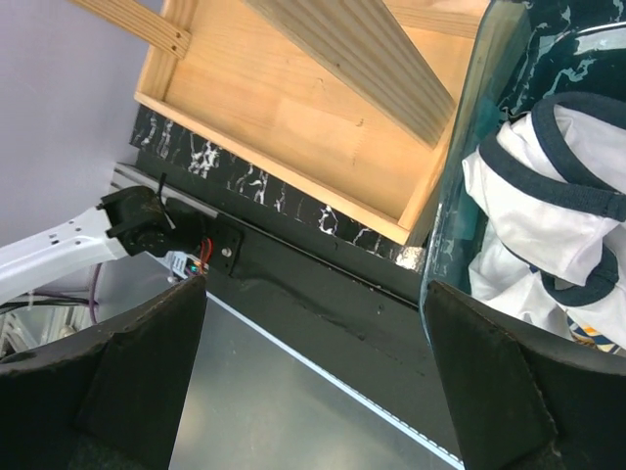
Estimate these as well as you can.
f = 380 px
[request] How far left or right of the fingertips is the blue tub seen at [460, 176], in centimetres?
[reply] right: 12.5 cm
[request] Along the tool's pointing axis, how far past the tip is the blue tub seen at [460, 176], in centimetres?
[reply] 17.0 cm
